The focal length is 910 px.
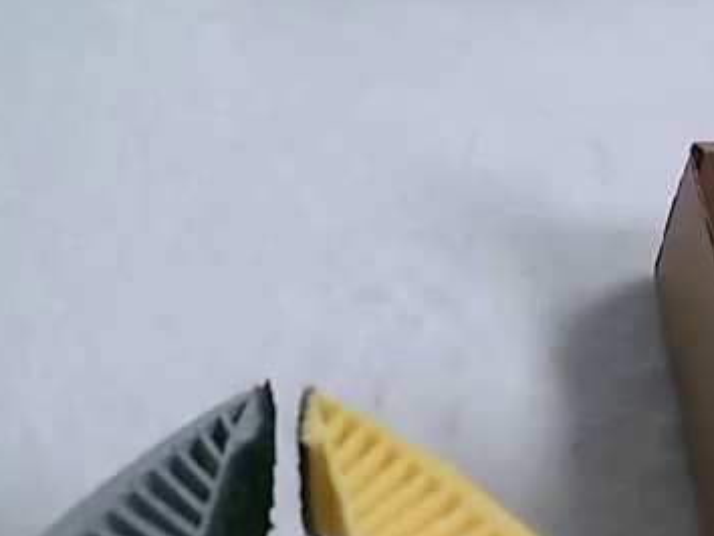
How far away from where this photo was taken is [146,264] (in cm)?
29.2

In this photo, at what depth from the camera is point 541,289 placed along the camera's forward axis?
0.925 feet

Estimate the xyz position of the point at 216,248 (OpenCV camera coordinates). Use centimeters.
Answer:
(-4.6, -0.6, 29.6)

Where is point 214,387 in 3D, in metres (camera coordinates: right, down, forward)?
(-0.040, 0.034, 0.259)

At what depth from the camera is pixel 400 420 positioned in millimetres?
252

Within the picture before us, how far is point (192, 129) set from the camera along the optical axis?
0.34 m

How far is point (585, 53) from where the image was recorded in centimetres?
36.4

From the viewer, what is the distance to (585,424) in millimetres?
250

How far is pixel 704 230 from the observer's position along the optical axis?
0.765 feet

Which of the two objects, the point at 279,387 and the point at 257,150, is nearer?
the point at 279,387

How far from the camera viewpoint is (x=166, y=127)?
33.8cm

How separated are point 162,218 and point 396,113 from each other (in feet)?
0.32

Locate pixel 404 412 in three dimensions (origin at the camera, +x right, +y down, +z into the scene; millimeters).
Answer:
(13, 40, 254)

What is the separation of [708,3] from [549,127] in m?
0.11

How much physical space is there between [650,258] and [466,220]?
5.9 cm

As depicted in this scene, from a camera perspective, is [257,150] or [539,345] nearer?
[539,345]

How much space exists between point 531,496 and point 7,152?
220 mm

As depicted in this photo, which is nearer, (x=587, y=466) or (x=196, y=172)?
(x=587, y=466)

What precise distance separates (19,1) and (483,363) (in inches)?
10.75

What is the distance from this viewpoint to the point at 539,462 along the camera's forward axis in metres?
0.24

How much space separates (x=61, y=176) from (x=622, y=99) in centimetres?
20.9
